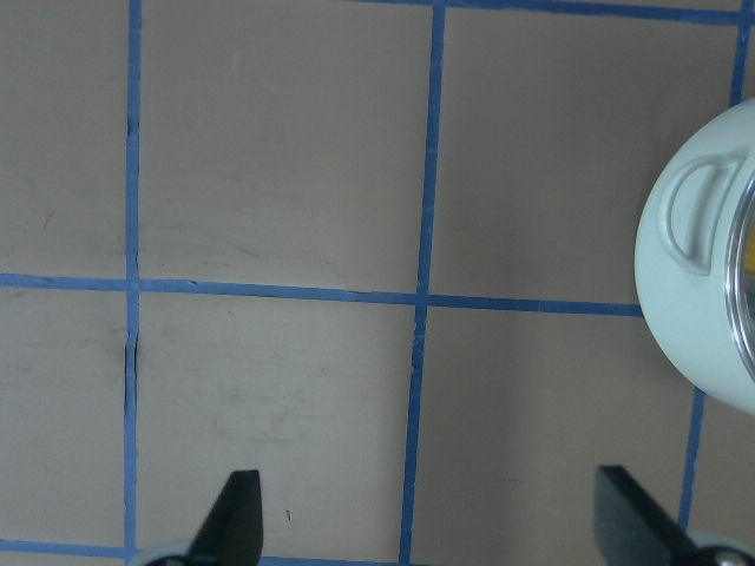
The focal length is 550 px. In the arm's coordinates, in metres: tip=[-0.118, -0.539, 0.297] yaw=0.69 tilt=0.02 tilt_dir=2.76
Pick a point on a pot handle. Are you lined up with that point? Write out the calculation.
Pot handle: pixel (724, 165)
Spot straight below the gripper: (398, 321)
Offset right in the image: about 0.199 m
Offset up in the image: about 0.114 m
Image right, in the arm's axes = (cos(yaw), sin(yaw)) = (cos(0.69), sin(0.69)) = (0.771, 0.637)
Image up, in the arm's axes = (-sin(yaw), cos(yaw)) = (-0.637, 0.771)
Move = offset right * image right + offset up * image up = 0.199 * (0.771, 0.637) + 0.114 * (-0.637, 0.771) = (0.081, 0.215) m
Target = tip + move = (-0.118, -0.539) + (0.081, 0.215) = (-0.037, -0.324) m
Distance to move = sqrt(0.081^2 + 0.215^2) = 0.230 m
Lined up (within 0.02 m)? 0.230 >= 0.02, so no
